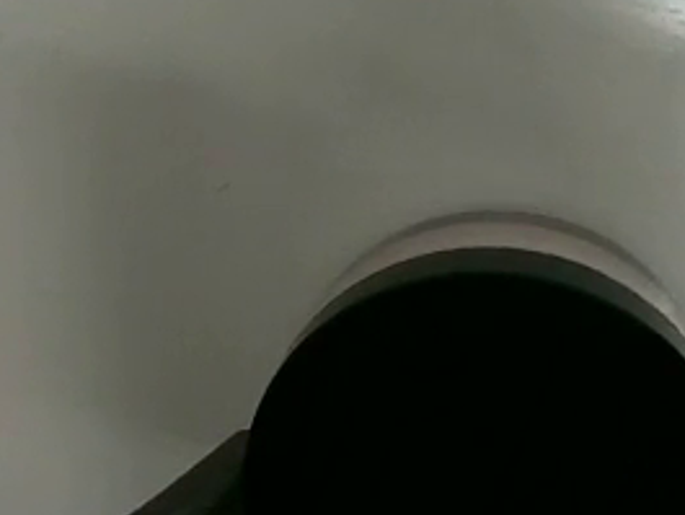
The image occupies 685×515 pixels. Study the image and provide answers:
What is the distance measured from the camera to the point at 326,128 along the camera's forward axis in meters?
0.142

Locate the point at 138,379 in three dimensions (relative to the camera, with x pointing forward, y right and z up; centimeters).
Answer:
(15.8, -3.0, -1.8)

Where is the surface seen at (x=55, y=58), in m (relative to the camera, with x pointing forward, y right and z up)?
(0.146, -0.038, 0.027)

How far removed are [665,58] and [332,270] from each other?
0.055 metres

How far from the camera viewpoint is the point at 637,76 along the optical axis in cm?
13.3

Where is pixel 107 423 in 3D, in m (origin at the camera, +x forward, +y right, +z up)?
(0.161, -0.035, -0.025)

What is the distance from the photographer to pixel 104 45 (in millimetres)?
145

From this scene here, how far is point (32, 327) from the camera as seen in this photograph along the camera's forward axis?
0.159m

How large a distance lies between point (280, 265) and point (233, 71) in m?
0.028

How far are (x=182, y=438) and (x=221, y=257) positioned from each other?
30mm

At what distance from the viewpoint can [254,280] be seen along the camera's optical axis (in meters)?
0.151

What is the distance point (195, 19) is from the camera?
0.464ft

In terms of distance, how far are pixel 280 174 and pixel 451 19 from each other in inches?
1.25

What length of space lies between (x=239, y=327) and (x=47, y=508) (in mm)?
45

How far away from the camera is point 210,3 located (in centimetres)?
14.1

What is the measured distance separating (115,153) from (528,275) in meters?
0.064

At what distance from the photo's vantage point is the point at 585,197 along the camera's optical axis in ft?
0.455

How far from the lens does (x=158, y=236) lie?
0.151 metres
